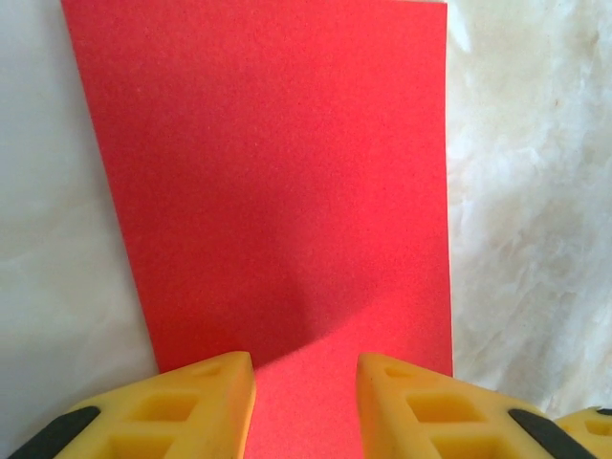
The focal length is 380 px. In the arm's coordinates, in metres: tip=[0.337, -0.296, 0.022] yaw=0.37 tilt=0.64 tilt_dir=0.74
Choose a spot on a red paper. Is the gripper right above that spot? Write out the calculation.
Red paper: at (271, 131)
Spot straight below the gripper: (289, 358)
Offset right in the image ≈ -0.005 m
Offset up in the image ≈ 0.058 m
Image right, in the arm's axes = (cos(yaw), sin(yaw)) = (cos(0.37), sin(0.37)) = (0.932, 0.362)
Image up, in the arm's axes = (-sin(yaw), cos(yaw)) = (-0.362, 0.932)
Move = offset right · image right + offset up · image up = -0.005 · (0.932, 0.362) + 0.058 · (-0.362, 0.932) = (-0.026, 0.052) m
Target = tip + move = (0.337, -0.296) + (-0.026, 0.052) = (0.311, -0.244) m
Length of the move = √((-0.026)² + 0.052²) = 0.058 m
Lined up (within 0.02 m)? 0.058 ≥ 0.02, so no
